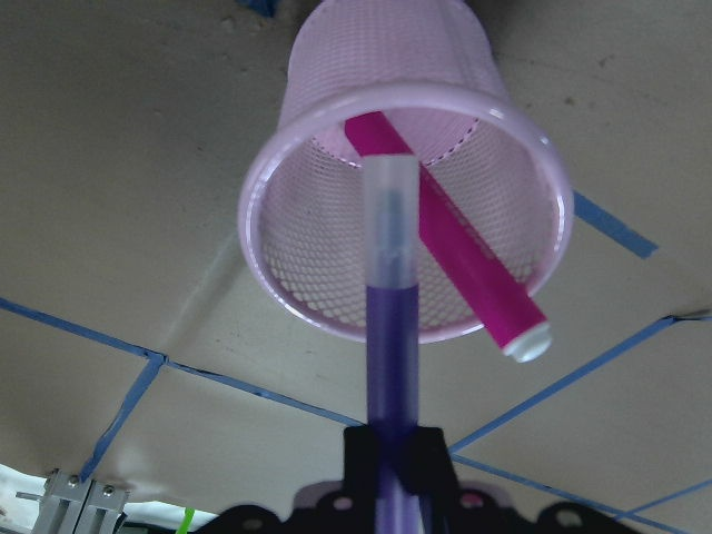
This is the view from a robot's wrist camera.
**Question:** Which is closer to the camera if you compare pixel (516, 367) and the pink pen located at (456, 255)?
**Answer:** pink pen located at (456, 255)

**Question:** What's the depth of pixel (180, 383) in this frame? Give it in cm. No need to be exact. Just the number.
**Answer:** 36

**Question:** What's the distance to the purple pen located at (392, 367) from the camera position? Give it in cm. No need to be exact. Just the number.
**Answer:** 14

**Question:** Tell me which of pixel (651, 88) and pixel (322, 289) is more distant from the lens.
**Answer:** pixel (651, 88)

